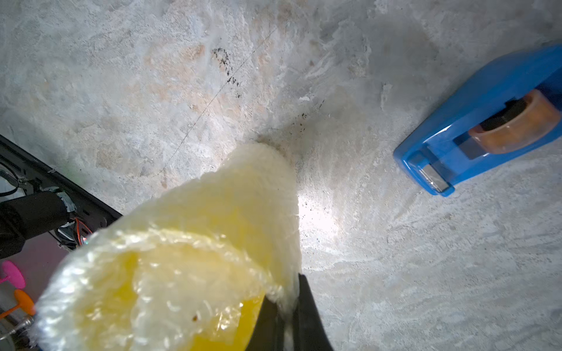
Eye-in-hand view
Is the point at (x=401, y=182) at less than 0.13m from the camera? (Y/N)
N
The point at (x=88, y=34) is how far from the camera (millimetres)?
~270mm
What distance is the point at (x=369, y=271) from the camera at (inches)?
~9.8in
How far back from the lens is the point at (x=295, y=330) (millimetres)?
~70mm
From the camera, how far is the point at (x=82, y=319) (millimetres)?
~67mm
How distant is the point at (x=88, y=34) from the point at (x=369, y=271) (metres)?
~0.478m
